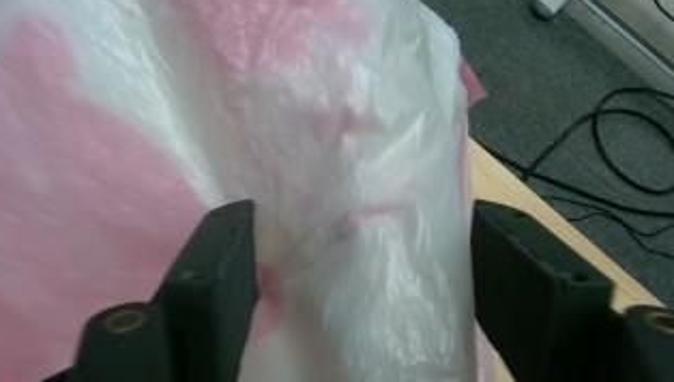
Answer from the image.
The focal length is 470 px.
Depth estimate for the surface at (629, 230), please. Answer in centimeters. I'd estimate 120.9 centimeters.
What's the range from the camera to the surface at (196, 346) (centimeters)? Looks like 6.8 centimeters.
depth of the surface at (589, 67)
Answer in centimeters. Depth: 136.7 centimeters.
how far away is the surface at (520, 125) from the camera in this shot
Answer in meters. 1.233 meters, roughly.
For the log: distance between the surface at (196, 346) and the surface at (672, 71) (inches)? Best guess: 69.7 inches.
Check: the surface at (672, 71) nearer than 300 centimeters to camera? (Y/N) Y
